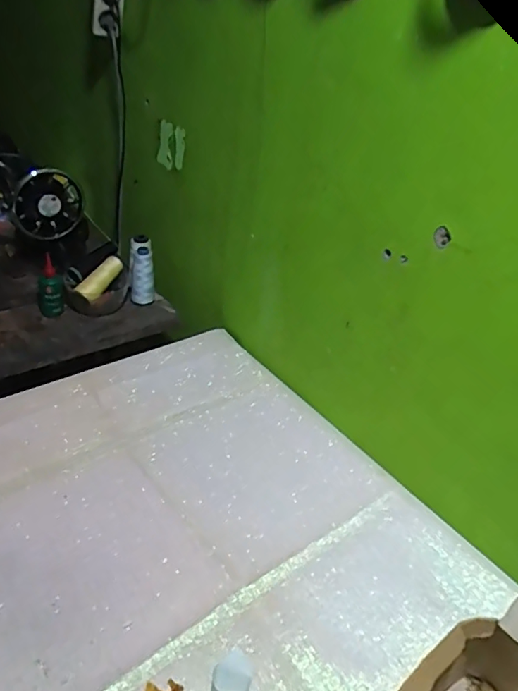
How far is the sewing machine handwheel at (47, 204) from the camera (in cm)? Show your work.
Opposite edges: (46, 167), (46, 242)
Physical size: about 14.2 cm
Size in the image = 242 - 167 = 75 px
Focal length: about 520 px
Distance from the camera = focal length * physical size / size in the image = 520 * 14.2 / 75 = 98.5 cm
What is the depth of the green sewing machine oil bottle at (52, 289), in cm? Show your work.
Opposite edges: (47, 253), (52, 318)
Physical size: about 12.1 cm
Size in the image = sqrt((52 - 47)^2 + (318 - 253)^2) = 65 px
Distance from the camera = focal length * physical size / size in the image = 520 * 12.1 / 65 = 96.8 cm
